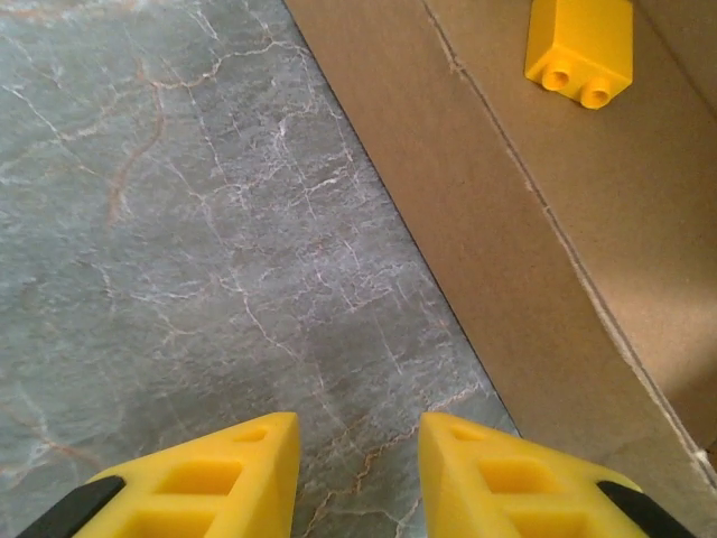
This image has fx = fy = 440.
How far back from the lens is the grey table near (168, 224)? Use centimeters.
I'd say 10.5 centimeters.
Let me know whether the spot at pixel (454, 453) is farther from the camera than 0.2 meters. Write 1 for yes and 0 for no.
0
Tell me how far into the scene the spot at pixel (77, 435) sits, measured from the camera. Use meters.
Around 0.087 meters.
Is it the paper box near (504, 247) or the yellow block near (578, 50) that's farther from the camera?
The yellow block is the farther one.
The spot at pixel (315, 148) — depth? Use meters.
Somewhere near 0.123 meters.
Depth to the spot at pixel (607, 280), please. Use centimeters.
Somewhere near 14.1 centimeters.
